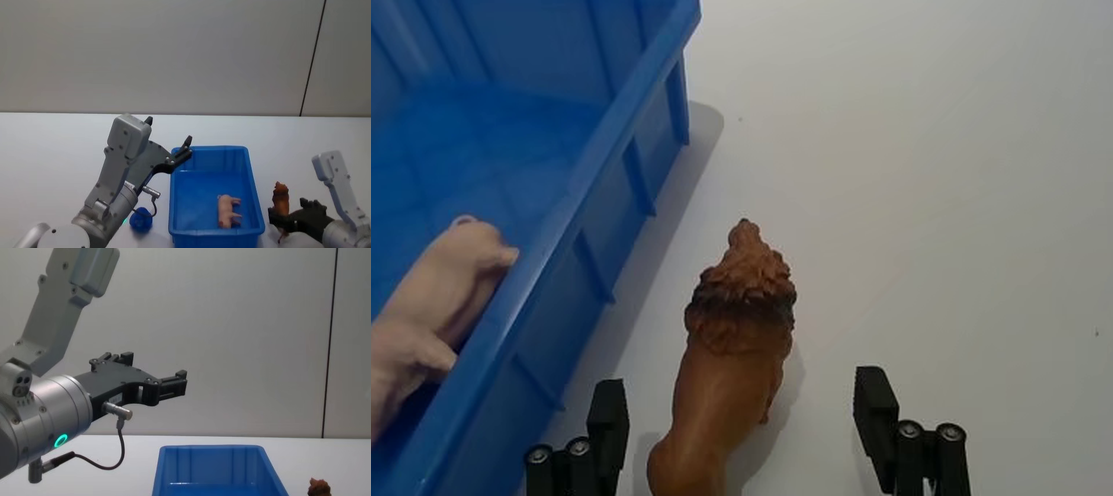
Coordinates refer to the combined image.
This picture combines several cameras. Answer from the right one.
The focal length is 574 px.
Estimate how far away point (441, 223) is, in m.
0.262
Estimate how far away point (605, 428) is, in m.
0.159
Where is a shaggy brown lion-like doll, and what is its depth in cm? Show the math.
Pixel: (734, 361)
Opposite edges: (680, 365), (777, 389)
Span in pixels = √((777 − 680)² + (389 − 365)²) = 100 px
Real span ≈ 3.1 cm
Distance from the camera = focal length × real span / span in pixels = 574 × 3.1 / 100 = 17.8 cm
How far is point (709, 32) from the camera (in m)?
0.345
